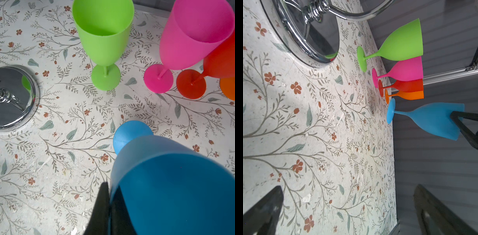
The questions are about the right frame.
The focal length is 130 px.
Pixel [249, 188] sits 4.4 inches from the camera.
In terms of distance to the camera, between pixel [470, 115] and pixel [430, 73] the larger belongs to pixel [430, 73].
Pixel [247, 69] has a depth from the camera of 4.7 inches.
